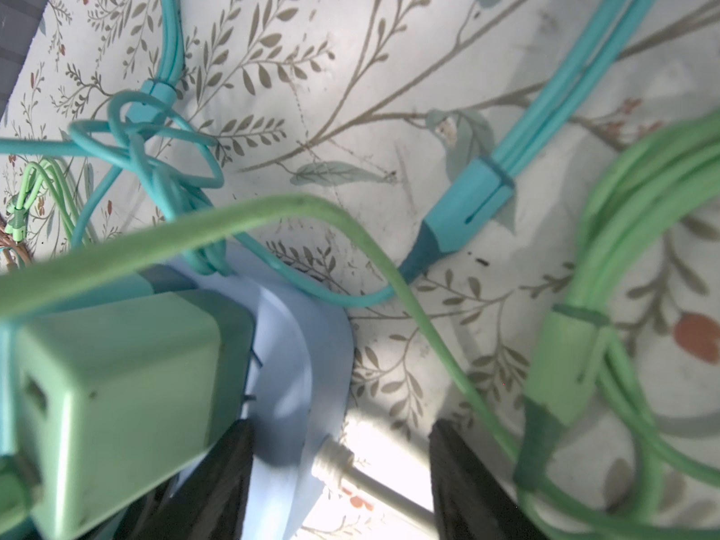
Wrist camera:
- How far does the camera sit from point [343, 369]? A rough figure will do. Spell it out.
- ten centimetres
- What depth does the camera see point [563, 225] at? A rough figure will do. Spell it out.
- eight centimetres
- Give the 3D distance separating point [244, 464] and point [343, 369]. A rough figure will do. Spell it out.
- four centimetres
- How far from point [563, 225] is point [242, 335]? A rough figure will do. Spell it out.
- nine centimetres
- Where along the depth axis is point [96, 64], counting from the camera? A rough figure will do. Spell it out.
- eighteen centimetres
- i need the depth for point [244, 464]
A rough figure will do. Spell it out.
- eight centimetres
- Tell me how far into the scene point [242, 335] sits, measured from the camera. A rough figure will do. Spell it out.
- nine centimetres
